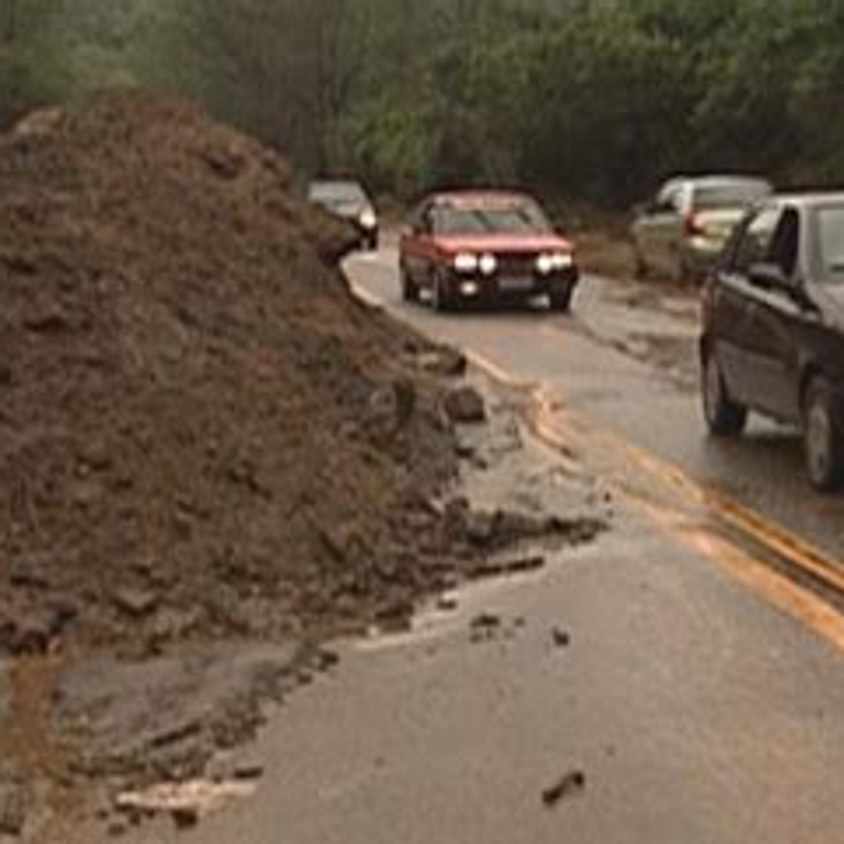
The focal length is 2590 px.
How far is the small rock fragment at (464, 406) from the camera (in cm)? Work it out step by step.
Edges: (441, 404), (485, 404)
Real span ≈ 29.6 cm
Span in the image = 485 - 441 = 44 px
Distance = focal length · real span / span in the image = 2590 · 29.6 / 44 = 1742.4 cm
